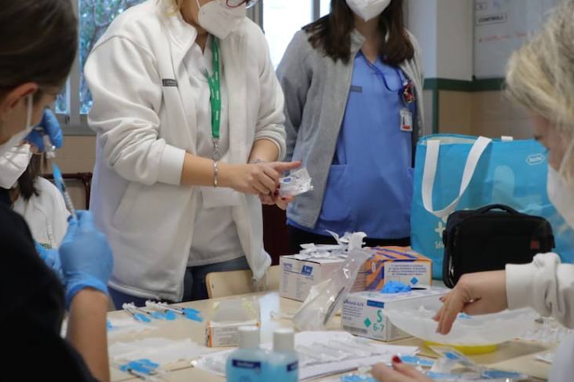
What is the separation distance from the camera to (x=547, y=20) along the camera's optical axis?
1153mm

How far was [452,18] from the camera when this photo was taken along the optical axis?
5.79 m

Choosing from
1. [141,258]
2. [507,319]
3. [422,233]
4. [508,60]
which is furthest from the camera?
[422,233]

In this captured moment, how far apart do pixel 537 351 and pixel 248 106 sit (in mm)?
1018

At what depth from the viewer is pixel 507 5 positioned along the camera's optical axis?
5.67m

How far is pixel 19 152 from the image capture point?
7.92 ft

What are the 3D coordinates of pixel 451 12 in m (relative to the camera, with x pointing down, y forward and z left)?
(-1.18, 5.78, -1.08)

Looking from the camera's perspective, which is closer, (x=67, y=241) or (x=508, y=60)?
(x=508, y=60)

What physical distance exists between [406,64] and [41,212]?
1.36m

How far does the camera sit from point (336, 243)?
2.80 m

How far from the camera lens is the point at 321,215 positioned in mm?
2999

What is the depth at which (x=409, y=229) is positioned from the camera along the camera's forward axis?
10.1 ft

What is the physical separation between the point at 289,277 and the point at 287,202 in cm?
20

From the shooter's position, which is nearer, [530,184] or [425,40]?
[530,184]

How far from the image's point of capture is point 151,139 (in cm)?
215

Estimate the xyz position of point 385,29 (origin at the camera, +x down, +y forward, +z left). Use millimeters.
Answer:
(-579, 3150, -351)

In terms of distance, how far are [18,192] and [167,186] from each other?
0.73 m

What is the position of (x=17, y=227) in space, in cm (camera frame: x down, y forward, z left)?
(4, 102, 32)

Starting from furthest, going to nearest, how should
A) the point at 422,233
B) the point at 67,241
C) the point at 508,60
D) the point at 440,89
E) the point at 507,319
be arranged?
the point at 440,89 → the point at 422,233 → the point at 507,319 → the point at 67,241 → the point at 508,60

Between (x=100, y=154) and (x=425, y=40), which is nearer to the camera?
(x=100, y=154)

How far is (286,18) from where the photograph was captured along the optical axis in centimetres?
513

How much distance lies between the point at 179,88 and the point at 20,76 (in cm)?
119

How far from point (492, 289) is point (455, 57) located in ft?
14.2
